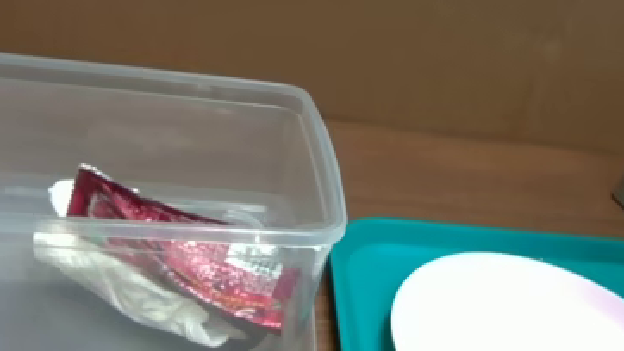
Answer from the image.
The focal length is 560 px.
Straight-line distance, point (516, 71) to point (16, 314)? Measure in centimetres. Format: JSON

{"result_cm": 54.4}

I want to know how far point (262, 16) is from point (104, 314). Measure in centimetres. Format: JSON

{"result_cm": 40.0}

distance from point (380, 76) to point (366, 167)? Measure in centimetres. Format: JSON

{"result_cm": 12.4}

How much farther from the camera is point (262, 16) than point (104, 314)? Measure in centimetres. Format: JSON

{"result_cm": 32.9}

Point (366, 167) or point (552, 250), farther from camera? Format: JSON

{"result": "point (366, 167)"}

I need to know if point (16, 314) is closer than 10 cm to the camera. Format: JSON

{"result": false}

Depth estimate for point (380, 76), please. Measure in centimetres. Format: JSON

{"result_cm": 61.2}

